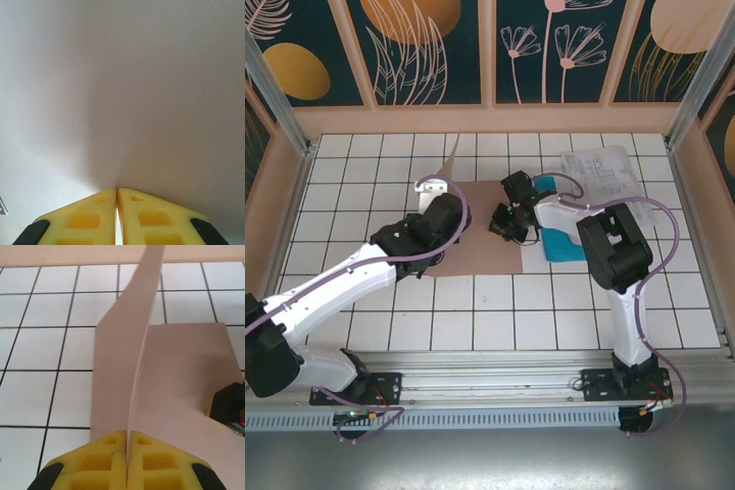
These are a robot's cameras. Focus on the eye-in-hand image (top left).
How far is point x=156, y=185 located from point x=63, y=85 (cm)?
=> Somewhere around 5.6 cm.
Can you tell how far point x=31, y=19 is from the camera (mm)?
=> Roughly 83 mm from the viewpoint.
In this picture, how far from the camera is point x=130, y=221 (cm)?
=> Estimated at 6.2 cm.
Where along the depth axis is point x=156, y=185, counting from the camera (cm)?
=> 7.8 cm, roughly.
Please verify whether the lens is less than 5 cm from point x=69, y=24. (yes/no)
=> No.
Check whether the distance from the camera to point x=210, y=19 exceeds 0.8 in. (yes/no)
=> Yes.
